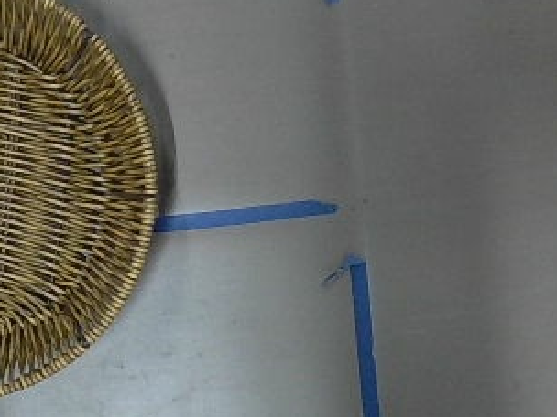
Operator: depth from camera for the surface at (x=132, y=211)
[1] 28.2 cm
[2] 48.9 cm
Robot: 2
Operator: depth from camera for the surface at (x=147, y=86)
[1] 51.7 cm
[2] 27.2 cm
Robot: 1
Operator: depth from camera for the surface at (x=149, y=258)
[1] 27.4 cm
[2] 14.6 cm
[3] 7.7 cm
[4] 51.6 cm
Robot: 4
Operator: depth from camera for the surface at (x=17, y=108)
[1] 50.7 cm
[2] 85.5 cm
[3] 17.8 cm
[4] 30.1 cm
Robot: 1
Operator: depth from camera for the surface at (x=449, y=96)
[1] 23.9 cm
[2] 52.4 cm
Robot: 2
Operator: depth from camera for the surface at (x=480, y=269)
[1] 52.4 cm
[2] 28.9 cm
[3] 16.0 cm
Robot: 1
